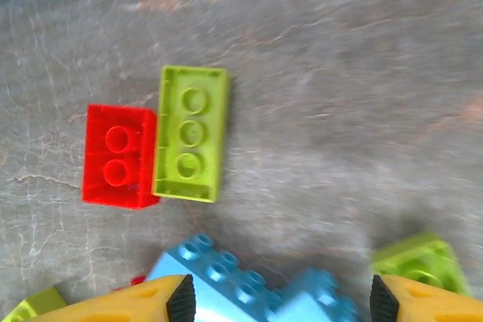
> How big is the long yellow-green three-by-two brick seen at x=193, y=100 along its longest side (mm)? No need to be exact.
64 mm.
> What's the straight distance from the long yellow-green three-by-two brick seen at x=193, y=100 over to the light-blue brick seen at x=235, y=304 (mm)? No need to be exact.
The distance is about 97 mm.
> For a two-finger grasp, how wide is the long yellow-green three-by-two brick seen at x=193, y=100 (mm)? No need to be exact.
It measures about 33 mm.
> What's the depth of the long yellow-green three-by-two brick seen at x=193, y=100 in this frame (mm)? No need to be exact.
Its depth is about 171 mm.
